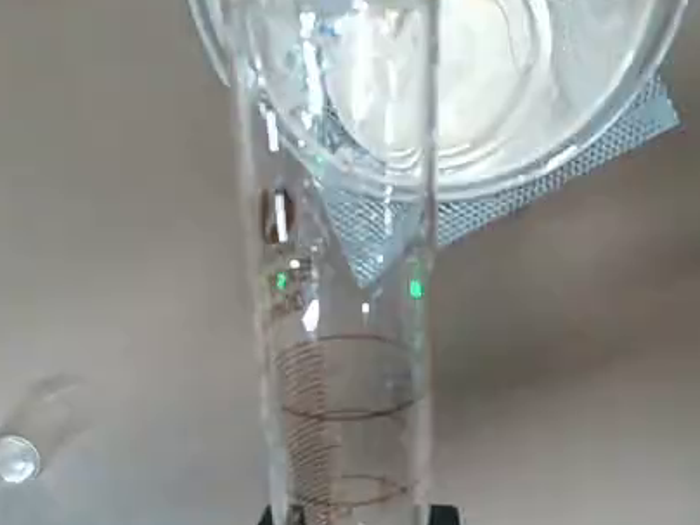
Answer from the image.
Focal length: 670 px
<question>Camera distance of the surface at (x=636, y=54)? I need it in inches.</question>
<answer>9.2 in.</answer>
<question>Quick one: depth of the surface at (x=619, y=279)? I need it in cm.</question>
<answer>36.9 cm.</answer>
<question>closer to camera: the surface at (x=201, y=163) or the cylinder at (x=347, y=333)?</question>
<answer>The cylinder at (x=347, y=333).</answer>
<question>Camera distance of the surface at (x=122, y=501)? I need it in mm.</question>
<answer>412 mm.</answer>
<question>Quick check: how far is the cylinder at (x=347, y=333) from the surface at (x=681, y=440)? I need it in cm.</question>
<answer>35.1 cm.</answer>
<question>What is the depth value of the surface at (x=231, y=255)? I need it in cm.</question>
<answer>38.7 cm.</answer>
